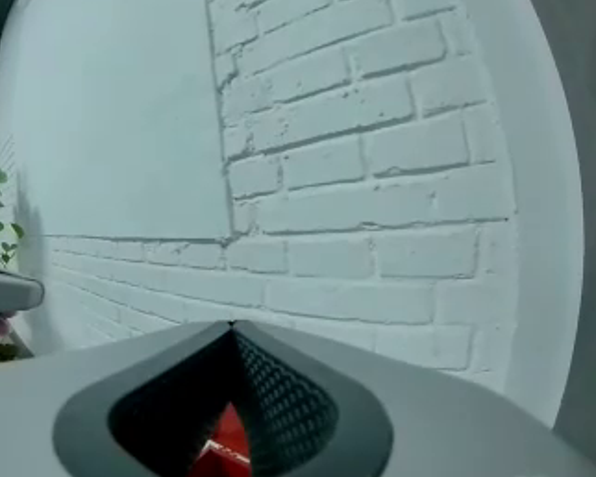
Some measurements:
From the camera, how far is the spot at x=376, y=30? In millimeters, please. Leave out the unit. 288
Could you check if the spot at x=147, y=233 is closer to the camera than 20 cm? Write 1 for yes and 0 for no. 0
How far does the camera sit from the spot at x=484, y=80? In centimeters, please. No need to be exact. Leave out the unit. 26
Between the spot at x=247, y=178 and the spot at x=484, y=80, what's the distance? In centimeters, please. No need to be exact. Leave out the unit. 33
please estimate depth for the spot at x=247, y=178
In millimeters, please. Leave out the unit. 407
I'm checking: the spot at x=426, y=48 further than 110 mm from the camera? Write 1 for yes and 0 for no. 1
